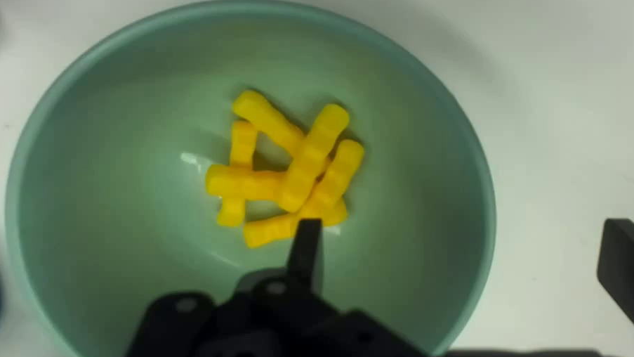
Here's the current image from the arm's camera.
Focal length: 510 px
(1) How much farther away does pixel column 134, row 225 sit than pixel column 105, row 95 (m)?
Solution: 0.052
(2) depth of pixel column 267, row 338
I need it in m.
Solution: 0.114
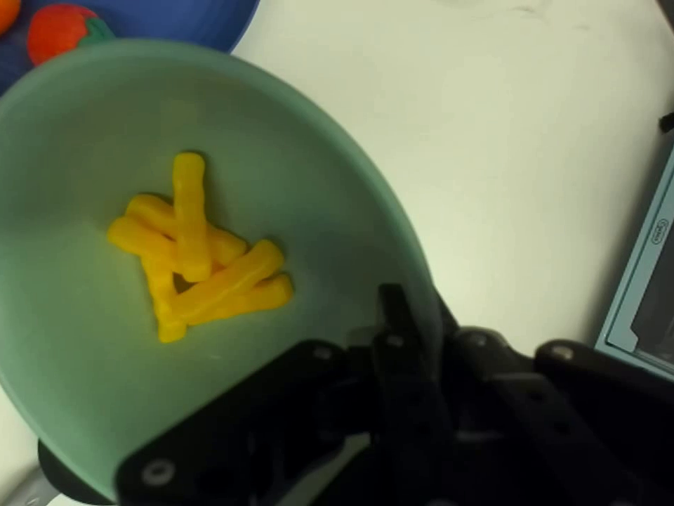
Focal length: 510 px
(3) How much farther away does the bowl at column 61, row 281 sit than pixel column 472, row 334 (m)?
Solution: 0.068
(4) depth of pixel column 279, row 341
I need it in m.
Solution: 0.218
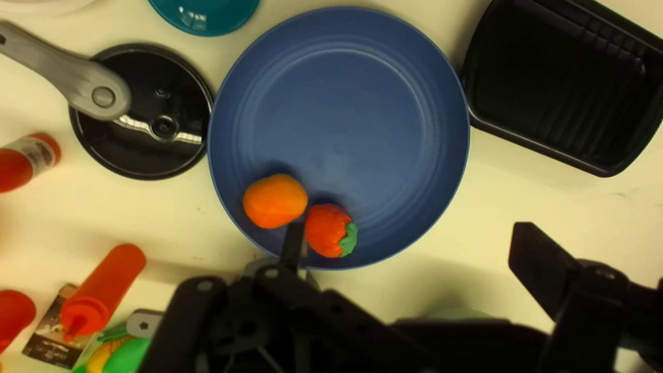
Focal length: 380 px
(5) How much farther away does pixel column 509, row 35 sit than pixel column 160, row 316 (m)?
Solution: 0.053
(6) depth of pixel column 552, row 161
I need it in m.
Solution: 0.451
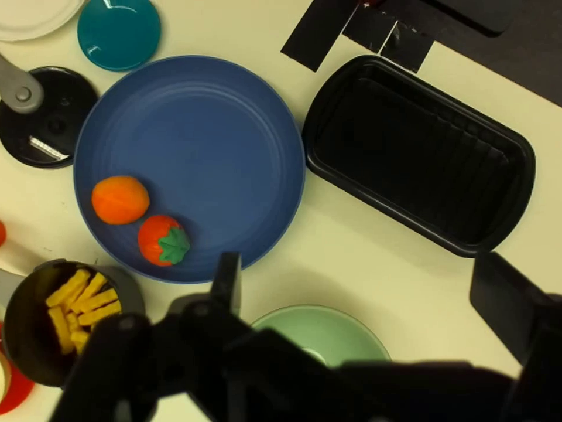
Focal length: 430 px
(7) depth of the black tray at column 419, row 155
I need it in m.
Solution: 0.503
